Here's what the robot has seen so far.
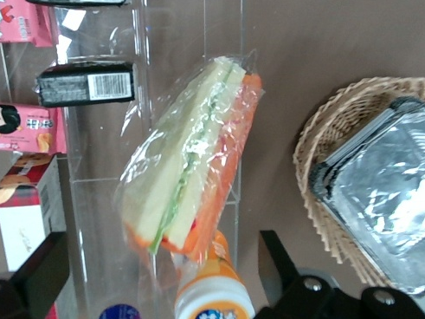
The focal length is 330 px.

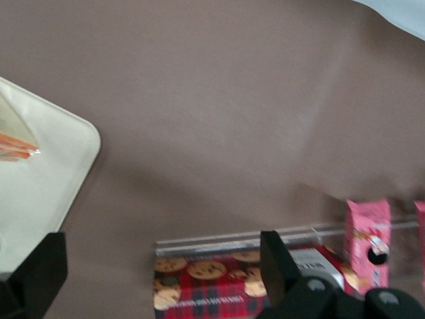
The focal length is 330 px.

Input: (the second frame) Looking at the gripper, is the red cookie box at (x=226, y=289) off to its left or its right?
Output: right
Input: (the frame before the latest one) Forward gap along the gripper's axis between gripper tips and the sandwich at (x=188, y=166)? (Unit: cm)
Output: 4.4
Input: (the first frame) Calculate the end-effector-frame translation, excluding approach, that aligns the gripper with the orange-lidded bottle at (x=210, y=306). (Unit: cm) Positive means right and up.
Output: +2.5, -7.7
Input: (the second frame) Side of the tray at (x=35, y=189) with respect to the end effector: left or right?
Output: left
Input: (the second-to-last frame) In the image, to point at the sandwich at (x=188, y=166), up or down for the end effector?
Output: up
